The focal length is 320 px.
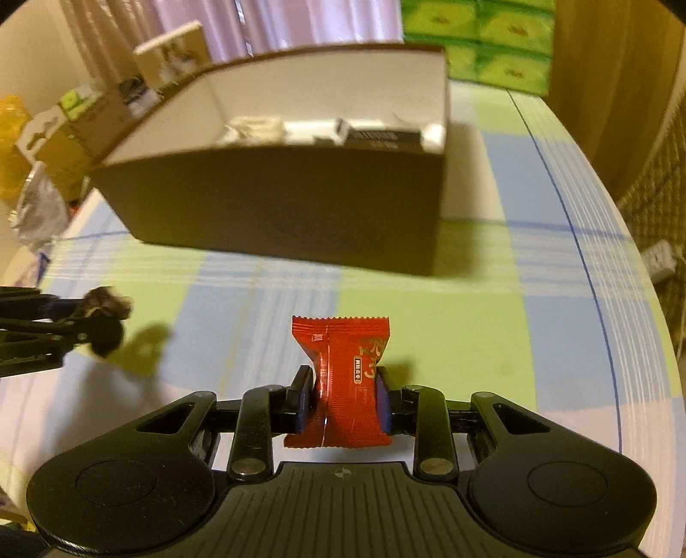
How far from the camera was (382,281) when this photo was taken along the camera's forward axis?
259 millimetres

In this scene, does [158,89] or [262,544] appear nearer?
[262,544]

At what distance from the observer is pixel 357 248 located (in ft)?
0.82

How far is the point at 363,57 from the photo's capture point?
0.31m

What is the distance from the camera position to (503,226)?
0.27 meters

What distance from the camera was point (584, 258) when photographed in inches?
9.45

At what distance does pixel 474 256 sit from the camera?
0.26 meters

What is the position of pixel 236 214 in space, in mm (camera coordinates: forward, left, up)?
(250, 87, 68)

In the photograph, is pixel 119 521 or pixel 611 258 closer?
pixel 119 521

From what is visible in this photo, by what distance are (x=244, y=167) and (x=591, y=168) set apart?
417mm

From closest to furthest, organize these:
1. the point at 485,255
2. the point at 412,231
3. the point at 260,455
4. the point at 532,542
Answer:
1. the point at 532,542
2. the point at 260,455
3. the point at 412,231
4. the point at 485,255

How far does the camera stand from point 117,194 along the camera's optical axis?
262 millimetres

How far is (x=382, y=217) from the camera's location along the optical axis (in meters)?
0.21

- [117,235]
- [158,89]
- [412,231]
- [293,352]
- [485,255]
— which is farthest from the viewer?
[158,89]

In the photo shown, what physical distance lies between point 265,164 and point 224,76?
31.3 cm

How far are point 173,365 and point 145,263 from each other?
14.6cm

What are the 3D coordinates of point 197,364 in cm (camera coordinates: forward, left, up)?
(24.1, 11.8, -5.5)

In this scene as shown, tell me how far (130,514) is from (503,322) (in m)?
0.25

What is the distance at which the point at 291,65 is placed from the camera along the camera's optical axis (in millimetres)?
340

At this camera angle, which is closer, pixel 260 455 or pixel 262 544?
pixel 262 544

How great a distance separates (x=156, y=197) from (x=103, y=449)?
0.27 m

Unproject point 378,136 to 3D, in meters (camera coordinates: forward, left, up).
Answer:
(0.292, -0.037, 0.160)

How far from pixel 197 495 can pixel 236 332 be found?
0.21 meters
